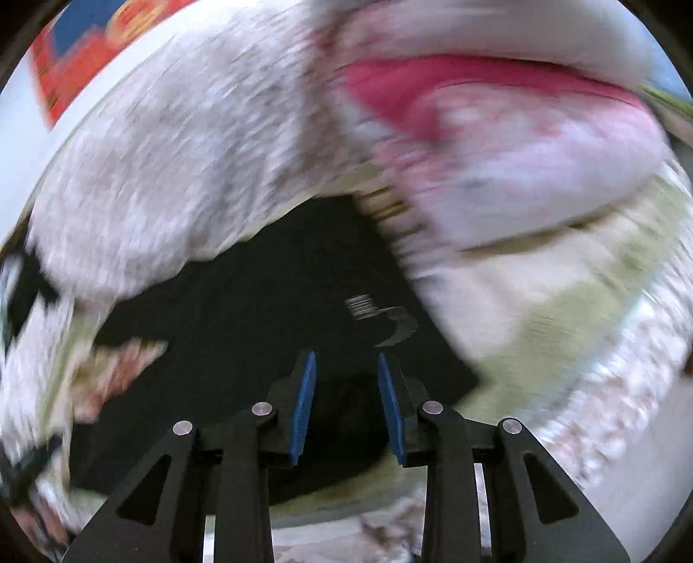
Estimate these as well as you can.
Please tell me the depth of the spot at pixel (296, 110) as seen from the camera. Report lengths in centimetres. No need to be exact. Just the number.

41

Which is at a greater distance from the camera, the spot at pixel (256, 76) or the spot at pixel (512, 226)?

spot at pixel (256, 76)

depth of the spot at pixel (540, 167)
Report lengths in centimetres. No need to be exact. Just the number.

14

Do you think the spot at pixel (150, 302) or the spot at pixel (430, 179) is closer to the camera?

spot at pixel (430, 179)

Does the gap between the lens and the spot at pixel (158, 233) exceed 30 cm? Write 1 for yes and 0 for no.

1

